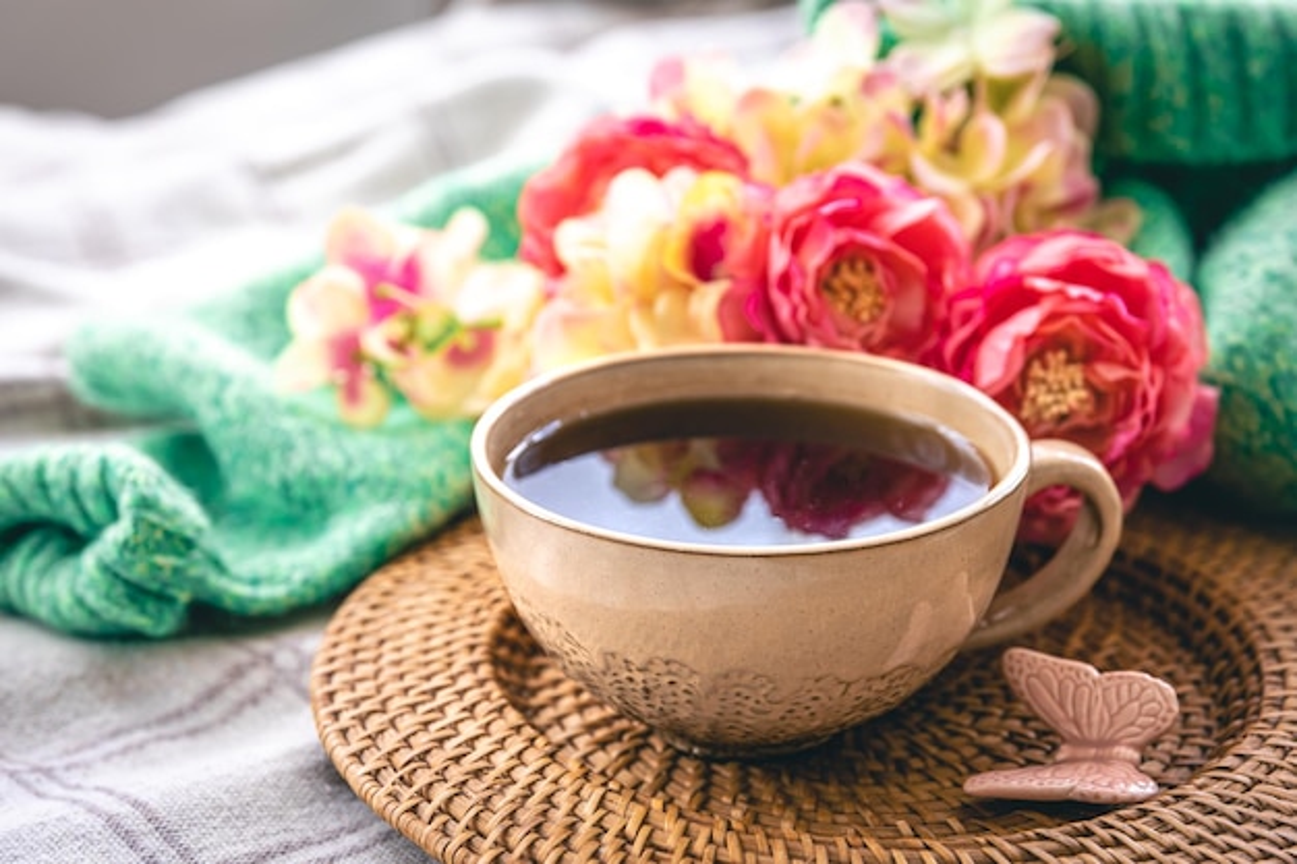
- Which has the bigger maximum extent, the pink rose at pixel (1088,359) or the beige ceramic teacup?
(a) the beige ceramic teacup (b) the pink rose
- a
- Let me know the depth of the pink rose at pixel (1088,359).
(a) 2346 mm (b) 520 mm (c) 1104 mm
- b
